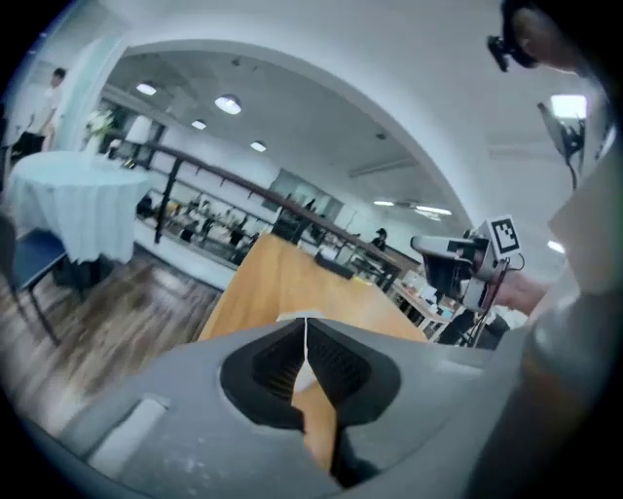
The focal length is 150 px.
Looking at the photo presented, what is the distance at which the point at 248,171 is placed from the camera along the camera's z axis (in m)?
5.13

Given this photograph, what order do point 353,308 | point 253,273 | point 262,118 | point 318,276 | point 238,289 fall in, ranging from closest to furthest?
point 238,289 → point 253,273 → point 353,308 → point 318,276 → point 262,118

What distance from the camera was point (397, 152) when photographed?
10.117 feet

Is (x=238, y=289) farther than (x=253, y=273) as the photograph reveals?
No

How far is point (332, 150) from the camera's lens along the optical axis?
454.2 centimetres

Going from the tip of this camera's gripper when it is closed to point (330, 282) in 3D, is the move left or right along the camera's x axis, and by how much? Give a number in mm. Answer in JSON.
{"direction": "right", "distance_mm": 110}

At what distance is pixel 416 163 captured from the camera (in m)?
2.83

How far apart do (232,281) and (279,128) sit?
5848 millimetres

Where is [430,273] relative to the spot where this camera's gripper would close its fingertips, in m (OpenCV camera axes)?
(0.210, -0.006, 0.106)

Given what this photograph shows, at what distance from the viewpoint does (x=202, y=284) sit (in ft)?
3.95

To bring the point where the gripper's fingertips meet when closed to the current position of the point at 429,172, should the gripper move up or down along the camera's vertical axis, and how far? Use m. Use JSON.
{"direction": "up", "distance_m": 0.950}

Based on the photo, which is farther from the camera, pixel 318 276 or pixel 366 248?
pixel 366 248

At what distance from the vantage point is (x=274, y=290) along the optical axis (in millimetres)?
457

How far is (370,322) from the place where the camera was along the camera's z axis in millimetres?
563

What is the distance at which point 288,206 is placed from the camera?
1176 millimetres

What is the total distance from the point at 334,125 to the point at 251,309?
15.152 ft

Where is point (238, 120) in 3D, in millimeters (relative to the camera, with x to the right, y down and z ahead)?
(-2495, -4495, 3963)

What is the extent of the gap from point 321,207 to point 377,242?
324.5 cm

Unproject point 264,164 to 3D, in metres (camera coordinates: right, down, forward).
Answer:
(-1.697, -3.188, 5.114)

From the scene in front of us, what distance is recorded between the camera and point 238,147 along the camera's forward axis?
460.2 centimetres

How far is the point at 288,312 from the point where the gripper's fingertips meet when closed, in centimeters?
32.6

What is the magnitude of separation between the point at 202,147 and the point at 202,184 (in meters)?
1.47

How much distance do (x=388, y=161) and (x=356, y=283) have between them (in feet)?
14.25

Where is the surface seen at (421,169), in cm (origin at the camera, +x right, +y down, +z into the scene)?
(287.7, -198.9, 296.0)

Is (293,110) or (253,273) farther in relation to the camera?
(293,110)

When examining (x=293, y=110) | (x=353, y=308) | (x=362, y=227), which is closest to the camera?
(x=353, y=308)

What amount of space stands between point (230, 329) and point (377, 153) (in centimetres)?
490.5
